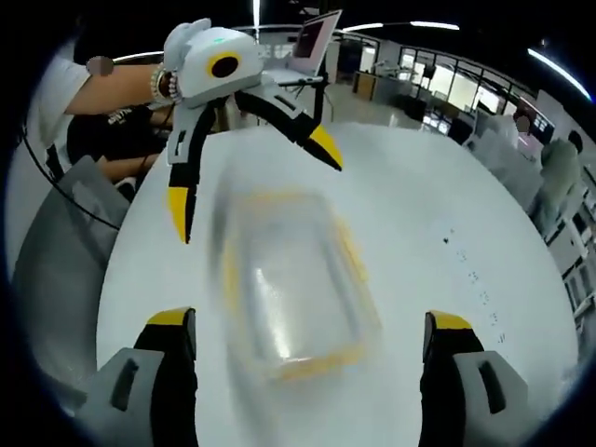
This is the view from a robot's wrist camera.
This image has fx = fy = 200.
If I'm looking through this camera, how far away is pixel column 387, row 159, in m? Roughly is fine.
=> 0.44 m.
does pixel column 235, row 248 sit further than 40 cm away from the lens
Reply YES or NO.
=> NO.
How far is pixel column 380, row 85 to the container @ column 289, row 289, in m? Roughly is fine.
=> 5.16 m.
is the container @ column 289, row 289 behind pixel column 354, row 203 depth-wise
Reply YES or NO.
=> NO.
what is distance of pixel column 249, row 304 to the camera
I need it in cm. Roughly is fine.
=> 20 cm.
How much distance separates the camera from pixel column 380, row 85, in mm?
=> 3576 mm.
